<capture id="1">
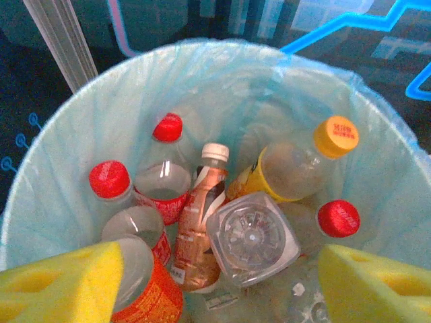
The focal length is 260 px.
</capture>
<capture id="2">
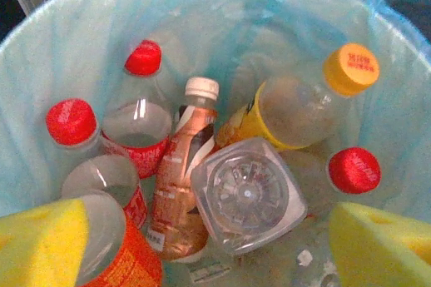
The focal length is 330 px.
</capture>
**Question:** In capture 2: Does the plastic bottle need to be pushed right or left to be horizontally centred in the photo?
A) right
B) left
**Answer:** B)

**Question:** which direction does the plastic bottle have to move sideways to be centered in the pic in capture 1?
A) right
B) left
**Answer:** B)

